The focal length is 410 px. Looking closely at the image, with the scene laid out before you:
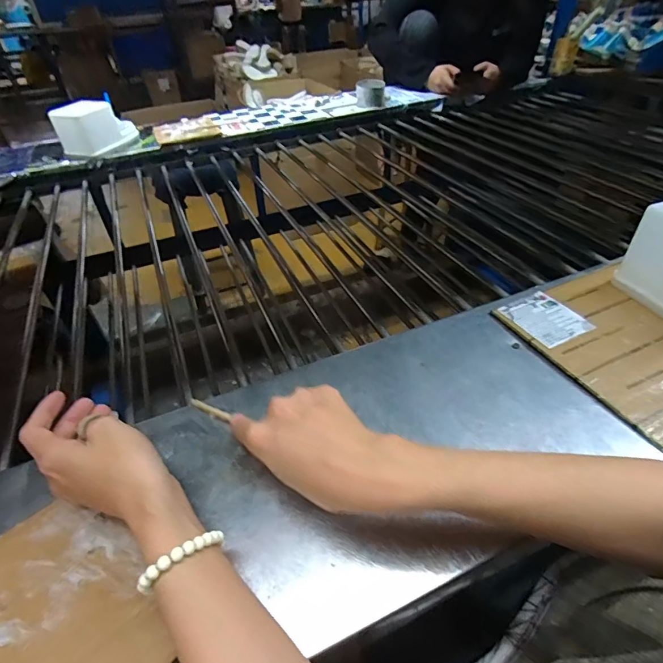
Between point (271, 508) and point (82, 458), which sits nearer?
point (82, 458)

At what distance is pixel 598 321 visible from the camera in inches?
18.33

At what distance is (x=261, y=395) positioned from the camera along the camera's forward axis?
415mm

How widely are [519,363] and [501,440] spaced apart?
0.340 ft

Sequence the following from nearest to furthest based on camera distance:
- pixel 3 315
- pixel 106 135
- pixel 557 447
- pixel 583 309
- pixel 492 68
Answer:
pixel 557 447 < pixel 583 309 < pixel 3 315 < pixel 106 135 < pixel 492 68

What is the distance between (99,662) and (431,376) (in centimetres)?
33.5

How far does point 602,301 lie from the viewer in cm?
49.4

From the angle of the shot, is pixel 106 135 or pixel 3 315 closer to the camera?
pixel 3 315

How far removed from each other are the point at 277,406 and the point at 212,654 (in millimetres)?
145

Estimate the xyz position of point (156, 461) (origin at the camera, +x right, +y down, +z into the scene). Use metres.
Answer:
(-0.124, 0.092, 0.292)

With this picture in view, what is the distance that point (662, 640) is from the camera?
1.171 ft

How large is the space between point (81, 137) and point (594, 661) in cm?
131.1

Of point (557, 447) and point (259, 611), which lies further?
point (557, 447)

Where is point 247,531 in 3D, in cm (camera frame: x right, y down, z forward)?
(-6.4, 15.3, 31.6)

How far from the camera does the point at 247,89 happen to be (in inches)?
90.71

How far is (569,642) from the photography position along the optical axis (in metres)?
0.385

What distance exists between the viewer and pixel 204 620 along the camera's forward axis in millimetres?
227

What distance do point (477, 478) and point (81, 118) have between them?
3.887 ft

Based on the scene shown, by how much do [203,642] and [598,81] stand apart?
1.889 meters

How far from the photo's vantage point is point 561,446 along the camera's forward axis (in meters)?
0.358

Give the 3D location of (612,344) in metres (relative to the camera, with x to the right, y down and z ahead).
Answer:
(0.296, 0.013, 0.434)

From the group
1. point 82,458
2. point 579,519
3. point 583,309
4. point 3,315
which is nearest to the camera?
point 579,519

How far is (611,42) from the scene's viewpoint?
1.486 meters
